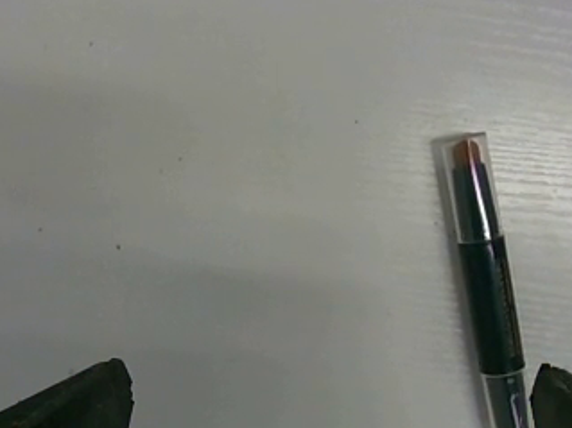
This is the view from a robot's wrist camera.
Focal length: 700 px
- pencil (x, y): (485, 292)
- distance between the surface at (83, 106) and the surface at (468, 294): 14.8 cm.
